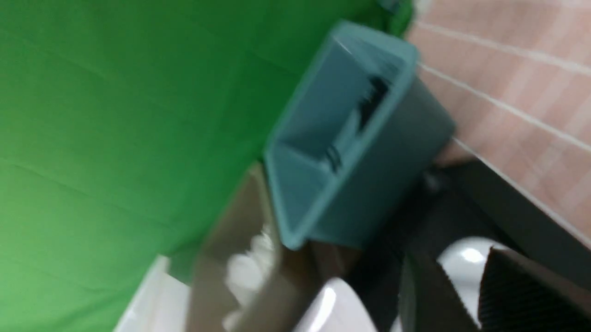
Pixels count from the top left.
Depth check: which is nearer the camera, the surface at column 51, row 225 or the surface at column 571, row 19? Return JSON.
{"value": "surface at column 571, row 19"}
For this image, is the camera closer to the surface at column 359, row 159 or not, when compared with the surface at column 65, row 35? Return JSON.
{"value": true}
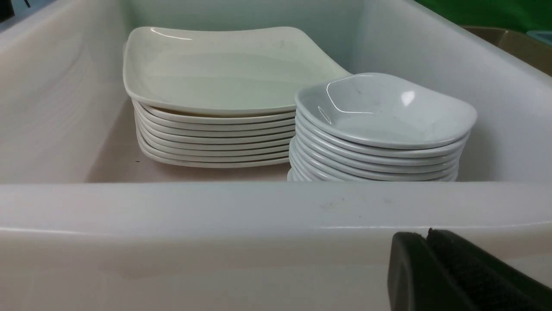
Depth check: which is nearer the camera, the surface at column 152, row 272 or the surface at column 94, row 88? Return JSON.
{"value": "surface at column 152, row 272"}
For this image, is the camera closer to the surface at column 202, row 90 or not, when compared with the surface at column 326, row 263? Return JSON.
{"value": false}
